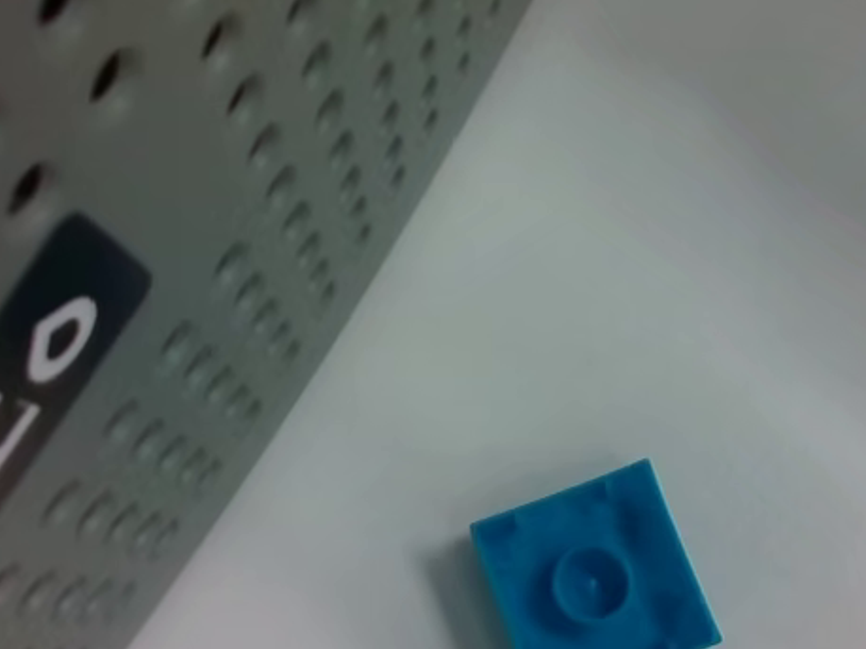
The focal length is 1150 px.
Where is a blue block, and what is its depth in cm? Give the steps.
Position in the image: (595, 585)
Opposite edges: (504, 617), (684, 550)
Size in the image = √((684 - 504)² + (617 - 550)²) = 192 px
Actual size ≈ 3.2 cm
Depth = focal length × actual size / size in the image = 1150 × 3.2 / 192 = 19.2 cm
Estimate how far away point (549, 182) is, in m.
0.209
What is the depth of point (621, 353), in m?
0.203
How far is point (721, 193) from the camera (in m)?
0.208
